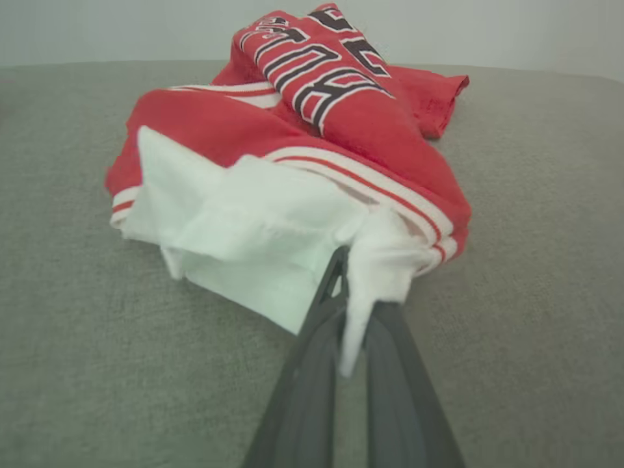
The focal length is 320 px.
what is distance between the spot at column 180, row 385 and the garment near column 335, row 123
I need it in mm. Return JSON.

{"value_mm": 133}

Please give distance of the spot at column 494, row 184 from the spot at column 619, row 307. I need it in mm. Return JSON.

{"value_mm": 106}

Does the gap between the lens and the garment near column 335, row 123 exceed 70 mm? Return JSON.

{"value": true}

closer to camera: the spot at column 180, row 385 or the spot at column 147, row 275? Return JSON.

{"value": "spot at column 180, row 385"}

Can you estimate how far the spot at column 575, row 91 is from the spot at column 147, row 275 in mm? Return JSON.

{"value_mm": 530}

Range to the spot at column 490, row 264 in mm? Return JSON.

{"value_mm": 168}

